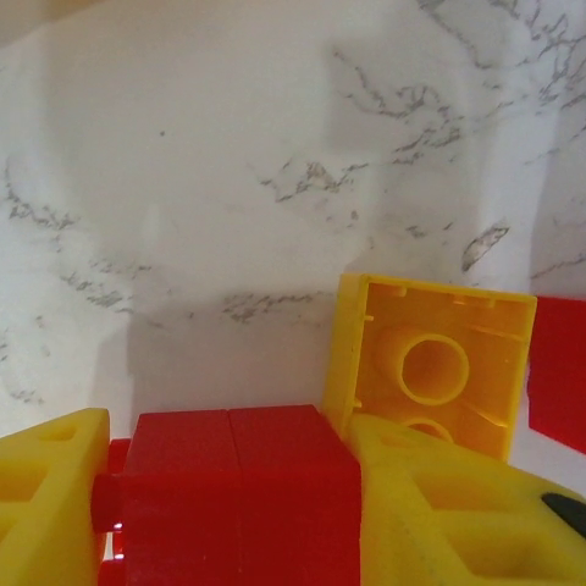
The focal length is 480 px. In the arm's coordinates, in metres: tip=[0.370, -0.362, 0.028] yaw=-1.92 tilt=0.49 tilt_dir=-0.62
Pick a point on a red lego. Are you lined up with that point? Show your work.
Red lego: at (231, 488)
Going straight down, the gripper lands at: (227, 439)
Error right in the image ≈ -0.002 m
Error up in the image ≈ 0.000 m
Image right, in the arm's axes = (cos(yaw), sin(yaw)) = (cos(-1.92), sin(-1.92)) = (-0.342, -0.940)
Image up, in the arm's axes = (-sin(yaw), cos(yaw)) = (0.940, -0.342)
Move = error right * image right + error up * image up = -0.002 * (-0.342, -0.940) + 0.000 * (0.940, -0.342) = (0.001, 0.002) m
Goal = tip + move = (0.370, -0.362) + (0.001, 0.002) = (0.371, -0.360) m
Distance to move = sqrt(0.001^2 + 0.002^2) = 0.002 m
Lined up (within 0.02 m)? 0.002 < 0.02, so yes
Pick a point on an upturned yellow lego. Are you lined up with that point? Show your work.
Upturned yellow lego: at (438, 366)
Going straight down, the gripper lands at: (227, 439)
Error right in the image ≈ 0.041 m
Error up in the image ≈ 0.015 m
Image right, in the arm's axes = (cos(yaw), sin(yaw)) = (cos(-1.92), sin(-1.92)) = (-0.342, -0.940)
Image up, in the arm's axes = (-sin(yaw), cos(yaw)) = (0.940, -0.342)
Move = error right * image right + error up * image up = 0.041 * (-0.342, -0.940) + 0.015 * (0.940, -0.342) = (0.000, -0.044) m
Goal = tip + move = (0.370, -0.362) + (0.000, -0.044) = (0.370, -0.406) m
Distance to move = sqrt(0.000^2 + (-0.044)^2) = 0.044 m
Lined up (within 0.02 m)? 0.044 >= 0.02, so no
